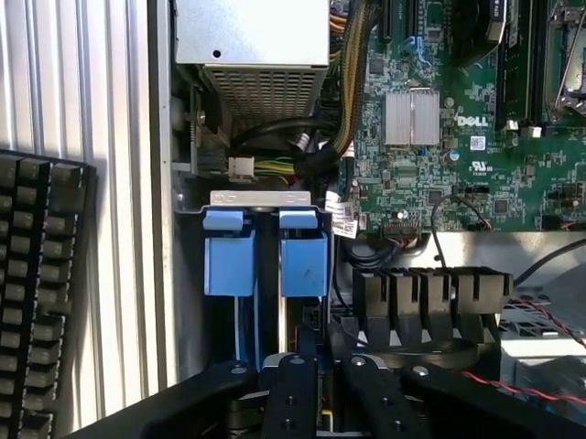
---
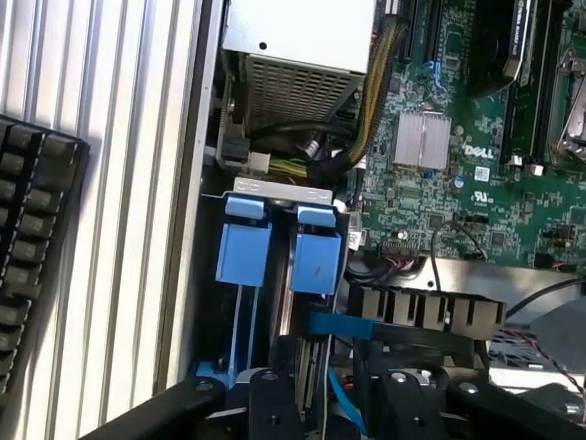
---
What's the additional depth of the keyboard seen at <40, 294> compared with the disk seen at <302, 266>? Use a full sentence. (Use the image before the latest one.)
The depth offset of the keyboard seen at <40, 294> relative to the disk seen at <302, 266> is 11.7cm.

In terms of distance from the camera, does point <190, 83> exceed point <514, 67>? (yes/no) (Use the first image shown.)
No

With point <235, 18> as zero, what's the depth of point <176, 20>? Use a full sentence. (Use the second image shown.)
The depth offset of point <176, 20> relative to point <235, 18> is 16.3cm.

